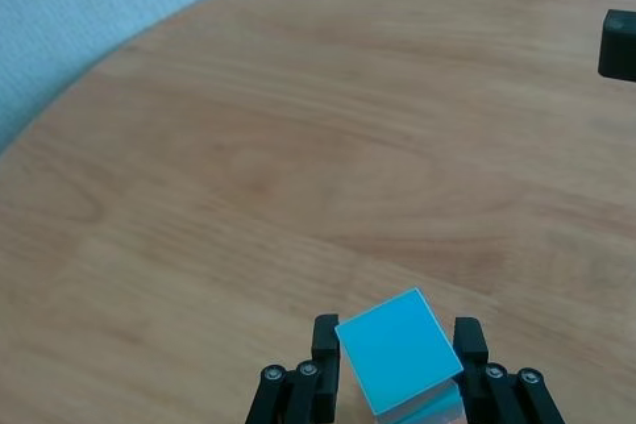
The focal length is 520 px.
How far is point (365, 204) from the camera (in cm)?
30.5
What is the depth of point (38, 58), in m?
0.393
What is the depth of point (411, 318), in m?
0.158
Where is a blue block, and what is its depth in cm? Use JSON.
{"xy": [404, 362], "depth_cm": 15.1}
